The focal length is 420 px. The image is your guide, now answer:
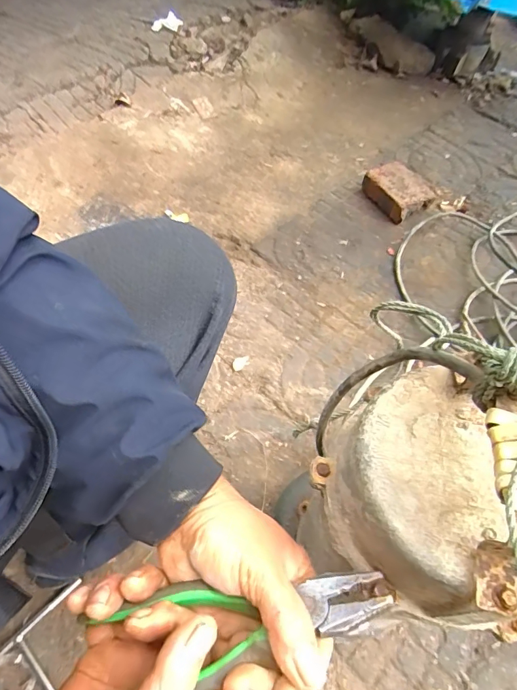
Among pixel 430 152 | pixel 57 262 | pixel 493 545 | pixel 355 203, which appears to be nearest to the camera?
pixel 493 545

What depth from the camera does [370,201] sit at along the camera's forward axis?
42.21 inches

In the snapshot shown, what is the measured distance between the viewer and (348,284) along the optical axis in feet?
3.044

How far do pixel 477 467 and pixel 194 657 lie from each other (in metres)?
0.197

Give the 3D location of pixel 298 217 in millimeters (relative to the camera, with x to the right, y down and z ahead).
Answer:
(99, -317, 1048)

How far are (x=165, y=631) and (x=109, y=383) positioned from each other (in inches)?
5.98

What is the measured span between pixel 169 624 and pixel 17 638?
44.6 cm

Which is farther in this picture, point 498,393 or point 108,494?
point 108,494

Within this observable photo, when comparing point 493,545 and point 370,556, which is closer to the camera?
point 493,545

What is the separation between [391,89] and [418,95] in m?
0.098

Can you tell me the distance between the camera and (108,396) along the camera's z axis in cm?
27.2

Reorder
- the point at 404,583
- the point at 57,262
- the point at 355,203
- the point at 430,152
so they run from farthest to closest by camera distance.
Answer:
the point at 430,152
the point at 355,203
the point at 57,262
the point at 404,583

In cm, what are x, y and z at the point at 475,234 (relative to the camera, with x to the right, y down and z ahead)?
(52.3, -26.8, 101.6)

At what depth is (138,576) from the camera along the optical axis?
0.895 feet

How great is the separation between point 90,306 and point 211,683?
243 mm

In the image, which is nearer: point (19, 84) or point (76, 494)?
point (76, 494)

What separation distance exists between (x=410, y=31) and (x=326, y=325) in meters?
1.462

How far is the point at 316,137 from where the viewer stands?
124.0 centimetres

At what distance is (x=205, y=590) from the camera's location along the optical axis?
273mm

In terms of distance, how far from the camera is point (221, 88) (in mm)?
1344

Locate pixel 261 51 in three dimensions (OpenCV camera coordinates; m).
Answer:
(0.010, -1.018, 1.460)

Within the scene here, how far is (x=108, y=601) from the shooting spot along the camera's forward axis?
26.3cm

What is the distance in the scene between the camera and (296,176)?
112.3 centimetres
